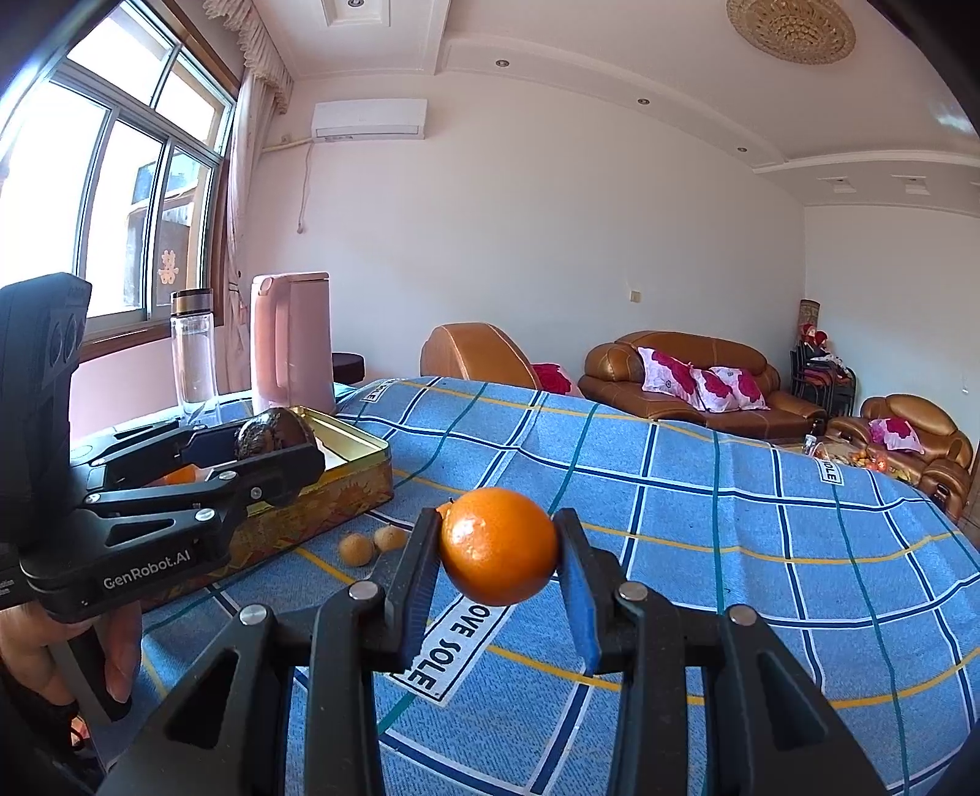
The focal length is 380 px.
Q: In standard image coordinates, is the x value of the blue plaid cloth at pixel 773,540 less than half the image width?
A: No.
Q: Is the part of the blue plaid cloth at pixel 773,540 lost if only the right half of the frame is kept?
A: No.
